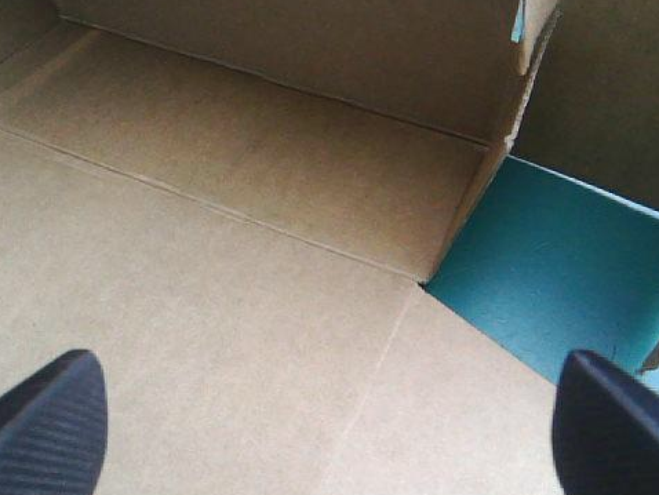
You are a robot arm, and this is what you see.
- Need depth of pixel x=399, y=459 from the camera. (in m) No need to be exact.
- 0.25 m from the camera.
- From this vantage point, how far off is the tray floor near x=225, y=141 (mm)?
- Maybe 348 mm.
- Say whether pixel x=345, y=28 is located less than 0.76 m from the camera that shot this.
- Yep.
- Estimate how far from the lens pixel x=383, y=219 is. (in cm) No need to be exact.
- It's about 32 cm away.
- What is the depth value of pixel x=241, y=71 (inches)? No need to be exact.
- Roughly 15 in.
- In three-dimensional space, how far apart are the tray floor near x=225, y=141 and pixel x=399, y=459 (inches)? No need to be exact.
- It's about 7 in.
